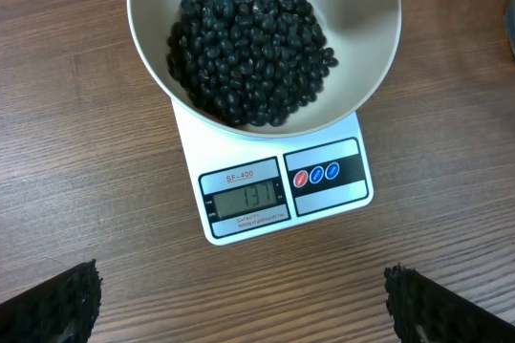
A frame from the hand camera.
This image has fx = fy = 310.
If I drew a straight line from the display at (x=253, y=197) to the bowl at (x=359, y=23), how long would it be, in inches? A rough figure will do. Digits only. 6
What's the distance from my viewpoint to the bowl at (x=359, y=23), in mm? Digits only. 227
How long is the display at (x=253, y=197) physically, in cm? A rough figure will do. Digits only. 5
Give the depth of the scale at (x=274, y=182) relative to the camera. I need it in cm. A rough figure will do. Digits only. 26
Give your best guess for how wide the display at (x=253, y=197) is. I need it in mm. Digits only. 20
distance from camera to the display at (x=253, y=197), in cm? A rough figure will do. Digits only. 26
